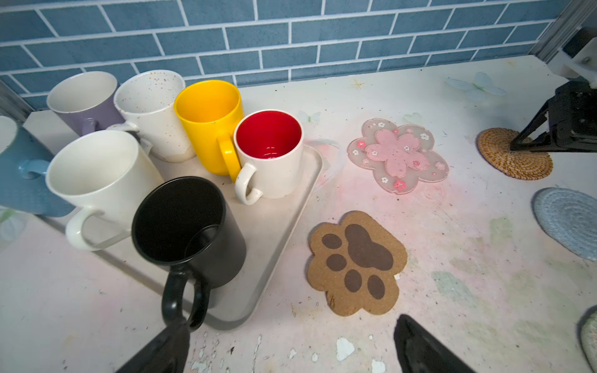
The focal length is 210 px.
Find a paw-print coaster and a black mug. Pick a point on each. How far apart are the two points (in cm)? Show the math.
Paw-print coaster: at (357, 262), depth ≈ 26.0 cm
Black mug: at (185, 233), depth ≈ 25.4 cm
Offset across the image ≈ 21.3 cm
Depth offset = 26.0 - 25.4 = 0.6 cm
Total distance = √(offset across the image² + depth offset²) = √(21.3² + 0.6²) = 21.3 cm
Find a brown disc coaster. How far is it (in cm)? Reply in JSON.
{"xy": [521, 165], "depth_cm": 32.9}
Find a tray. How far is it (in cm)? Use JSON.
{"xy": [268, 219], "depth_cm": 28.7}
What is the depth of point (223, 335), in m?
0.224
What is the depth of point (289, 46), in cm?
43.2
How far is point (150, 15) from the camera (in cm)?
35.8
